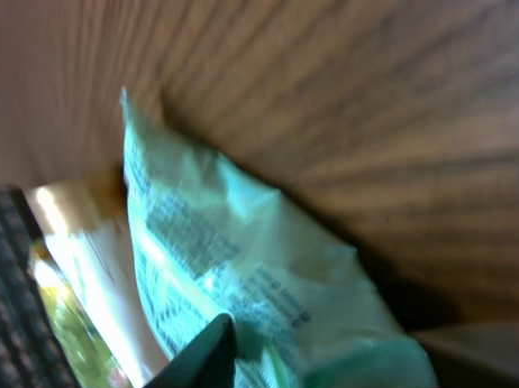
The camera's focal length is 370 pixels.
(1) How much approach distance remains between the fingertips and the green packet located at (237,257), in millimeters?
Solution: 10 mm
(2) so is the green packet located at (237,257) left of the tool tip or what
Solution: yes
